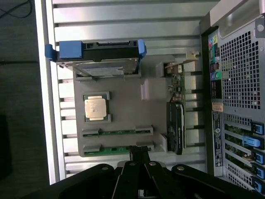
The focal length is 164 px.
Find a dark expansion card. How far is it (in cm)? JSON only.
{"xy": [175, 126], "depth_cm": 28.4}
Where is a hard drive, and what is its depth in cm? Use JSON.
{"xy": [103, 68], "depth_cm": 24.2}
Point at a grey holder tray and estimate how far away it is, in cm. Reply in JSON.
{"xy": [125, 89], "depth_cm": 34.7}
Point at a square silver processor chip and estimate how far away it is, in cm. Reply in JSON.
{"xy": [95, 107], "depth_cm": 33.2}
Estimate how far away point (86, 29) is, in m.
0.348
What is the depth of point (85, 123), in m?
0.336
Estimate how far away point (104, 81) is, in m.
0.344
